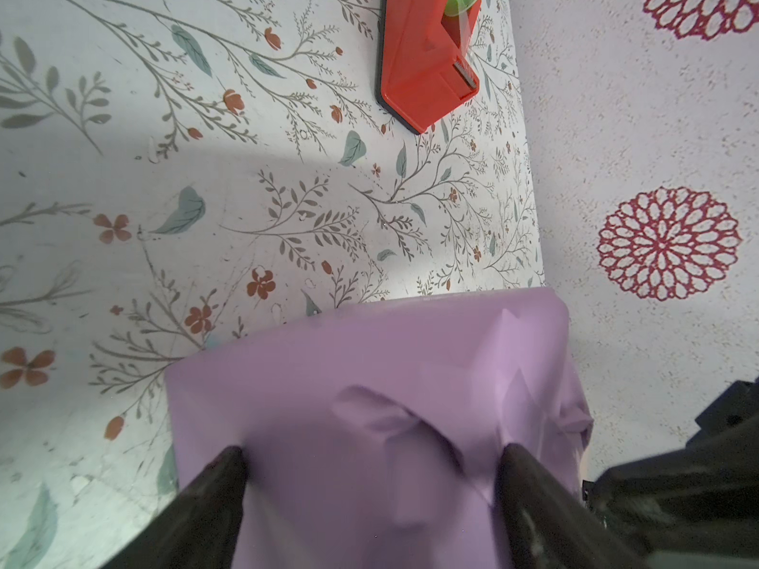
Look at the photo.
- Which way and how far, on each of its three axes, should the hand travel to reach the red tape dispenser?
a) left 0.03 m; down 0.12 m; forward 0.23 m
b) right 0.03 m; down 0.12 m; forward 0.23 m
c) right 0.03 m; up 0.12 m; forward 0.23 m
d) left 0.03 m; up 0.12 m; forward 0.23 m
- c
